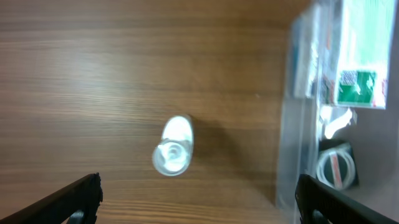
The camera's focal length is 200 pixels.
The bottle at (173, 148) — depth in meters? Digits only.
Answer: 0.168
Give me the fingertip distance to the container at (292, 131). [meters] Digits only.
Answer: 0.254
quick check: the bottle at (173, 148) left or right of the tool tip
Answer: left
